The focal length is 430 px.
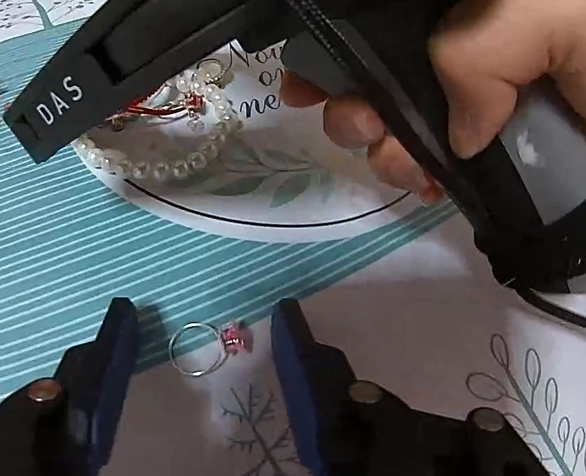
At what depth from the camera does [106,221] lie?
0.143m

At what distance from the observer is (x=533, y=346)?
0.145 m

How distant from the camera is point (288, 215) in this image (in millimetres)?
160

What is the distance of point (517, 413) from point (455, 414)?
28 mm

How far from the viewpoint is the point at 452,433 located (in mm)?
79

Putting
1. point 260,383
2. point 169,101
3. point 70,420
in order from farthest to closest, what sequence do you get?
point 169,101
point 260,383
point 70,420

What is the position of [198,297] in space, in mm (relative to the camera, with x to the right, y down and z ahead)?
(-30, 19, 134)

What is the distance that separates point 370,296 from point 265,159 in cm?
7.1

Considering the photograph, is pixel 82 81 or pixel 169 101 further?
pixel 169 101

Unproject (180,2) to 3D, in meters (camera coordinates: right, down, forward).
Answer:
(-0.019, -0.043, 0.067)

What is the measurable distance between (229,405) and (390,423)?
2.22 inches

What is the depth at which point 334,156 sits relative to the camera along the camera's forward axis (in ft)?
0.599

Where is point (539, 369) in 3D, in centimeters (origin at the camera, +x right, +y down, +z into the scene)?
(9.8, 5.1, 13.9)

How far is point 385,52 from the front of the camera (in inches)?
2.79

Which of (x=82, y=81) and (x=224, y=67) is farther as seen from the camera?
(x=224, y=67)

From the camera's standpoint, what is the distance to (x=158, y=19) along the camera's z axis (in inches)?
2.75

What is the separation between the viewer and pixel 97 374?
8.0 centimetres

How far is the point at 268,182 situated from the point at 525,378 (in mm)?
128

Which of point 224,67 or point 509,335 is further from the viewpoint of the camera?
point 224,67

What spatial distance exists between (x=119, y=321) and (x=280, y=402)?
5.2 cm

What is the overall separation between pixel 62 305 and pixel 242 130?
10.6cm

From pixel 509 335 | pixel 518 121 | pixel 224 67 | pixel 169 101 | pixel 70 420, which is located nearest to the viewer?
pixel 70 420

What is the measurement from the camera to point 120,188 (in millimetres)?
153
